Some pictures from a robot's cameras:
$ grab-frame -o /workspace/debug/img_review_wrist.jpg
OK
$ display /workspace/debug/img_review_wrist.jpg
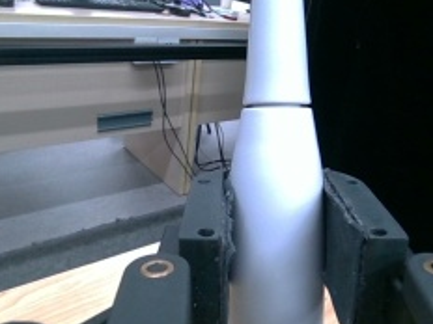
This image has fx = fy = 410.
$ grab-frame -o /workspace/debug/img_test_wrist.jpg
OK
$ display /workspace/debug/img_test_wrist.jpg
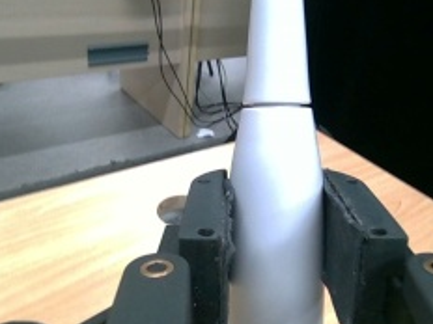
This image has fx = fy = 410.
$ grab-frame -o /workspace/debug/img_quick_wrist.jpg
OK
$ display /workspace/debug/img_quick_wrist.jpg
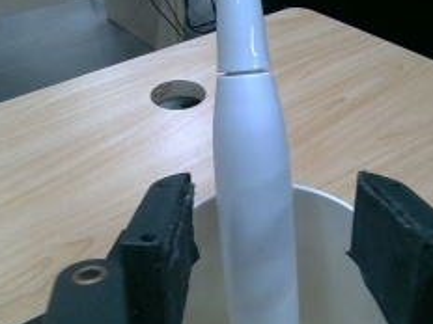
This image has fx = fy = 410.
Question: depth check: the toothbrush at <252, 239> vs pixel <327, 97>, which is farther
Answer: Pixel <327, 97>, I'd say.

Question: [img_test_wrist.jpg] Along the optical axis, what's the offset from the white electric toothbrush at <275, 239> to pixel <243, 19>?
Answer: 1.54 m farther.

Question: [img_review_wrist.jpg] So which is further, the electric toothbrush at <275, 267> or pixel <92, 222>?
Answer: Pixel <92, 222>, it's more distant.

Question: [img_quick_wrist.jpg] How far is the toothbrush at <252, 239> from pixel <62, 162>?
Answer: Straight line: 0.22 m.

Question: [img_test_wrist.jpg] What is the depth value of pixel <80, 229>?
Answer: It's about 0.34 m away.

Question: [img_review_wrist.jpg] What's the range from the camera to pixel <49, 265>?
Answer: It's about 1.34 m away.

